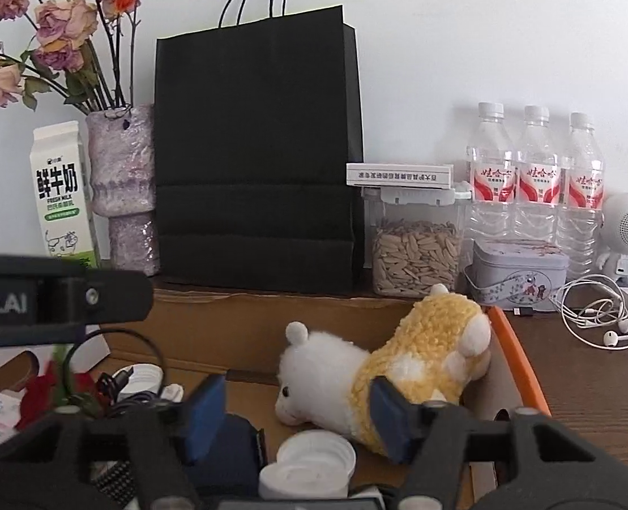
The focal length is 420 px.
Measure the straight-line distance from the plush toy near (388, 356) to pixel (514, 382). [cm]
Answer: Roughly 6.9 cm in a straight line.
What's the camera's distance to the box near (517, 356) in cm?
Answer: It's about 19.1 cm away.
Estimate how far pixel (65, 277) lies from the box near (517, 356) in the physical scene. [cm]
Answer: approx 19.8 cm
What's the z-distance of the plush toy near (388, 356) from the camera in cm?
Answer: Its depth is about 21.8 cm.
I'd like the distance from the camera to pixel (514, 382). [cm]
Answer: Pixel (514, 382) sits about 18.3 cm away.
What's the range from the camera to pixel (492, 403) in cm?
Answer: It's about 20.4 cm away.
